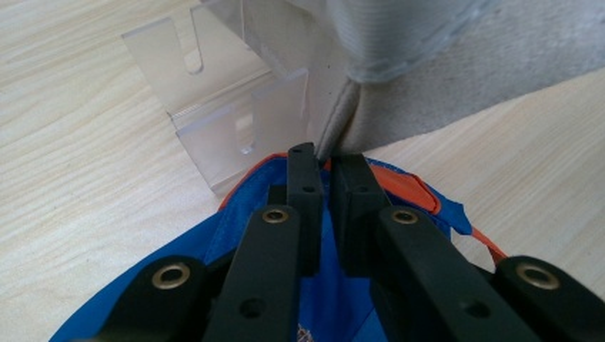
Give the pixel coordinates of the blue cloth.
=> 221,230
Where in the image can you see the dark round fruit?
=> Not visible.
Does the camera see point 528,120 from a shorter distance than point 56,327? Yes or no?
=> No.
